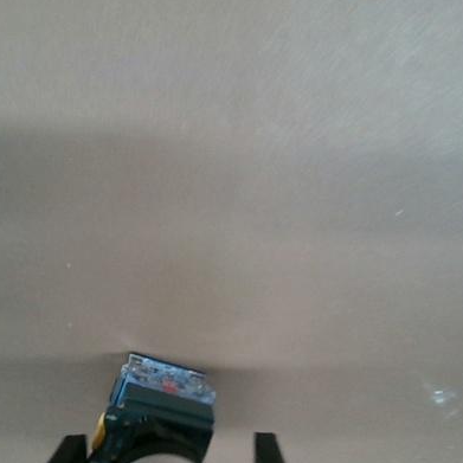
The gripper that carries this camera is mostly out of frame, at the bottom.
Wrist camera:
Q1. tool tip to the red button seen at [159, 462], distance please
Report lengths in m.
A1. 0.041 metres

